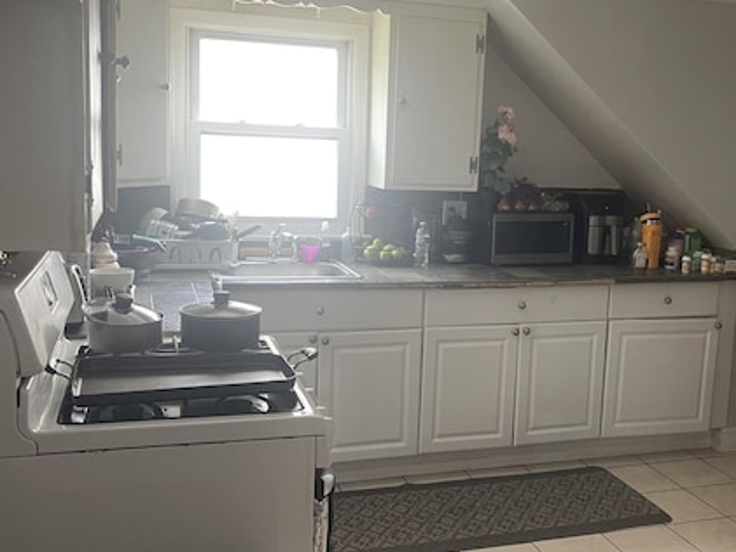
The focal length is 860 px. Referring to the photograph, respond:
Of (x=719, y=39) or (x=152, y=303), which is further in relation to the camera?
(x=719, y=39)

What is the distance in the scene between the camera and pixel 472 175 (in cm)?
377

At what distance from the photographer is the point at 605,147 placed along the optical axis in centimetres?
397

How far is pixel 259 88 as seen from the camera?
3.87m

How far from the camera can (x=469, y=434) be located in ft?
11.7

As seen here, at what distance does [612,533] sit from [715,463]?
976 millimetres

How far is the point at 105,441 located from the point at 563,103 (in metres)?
2.87

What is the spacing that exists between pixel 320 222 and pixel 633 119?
4.85ft

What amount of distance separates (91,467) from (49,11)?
0.83m

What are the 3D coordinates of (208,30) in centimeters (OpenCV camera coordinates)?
(-68, -106, 376)

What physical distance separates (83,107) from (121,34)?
1625 millimetres

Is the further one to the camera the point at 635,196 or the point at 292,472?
the point at 635,196

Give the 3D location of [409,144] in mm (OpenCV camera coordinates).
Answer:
(183, -569, 3685)

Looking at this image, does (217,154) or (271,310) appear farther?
(217,154)

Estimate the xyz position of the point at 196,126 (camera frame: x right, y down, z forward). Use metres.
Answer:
(-0.74, -0.65, 3.79)

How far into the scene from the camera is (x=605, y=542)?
9.79 feet

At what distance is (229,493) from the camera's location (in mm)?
1755

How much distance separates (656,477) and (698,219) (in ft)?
3.92

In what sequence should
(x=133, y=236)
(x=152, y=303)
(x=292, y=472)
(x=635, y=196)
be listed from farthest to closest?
(x=635, y=196)
(x=133, y=236)
(x=152, y=303)
(x=292, y=472)

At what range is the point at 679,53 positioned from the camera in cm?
362

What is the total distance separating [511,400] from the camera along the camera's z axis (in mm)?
3579

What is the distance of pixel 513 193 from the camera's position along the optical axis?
3899 mm

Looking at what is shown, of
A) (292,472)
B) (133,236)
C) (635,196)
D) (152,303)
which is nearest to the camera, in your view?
(292,472)
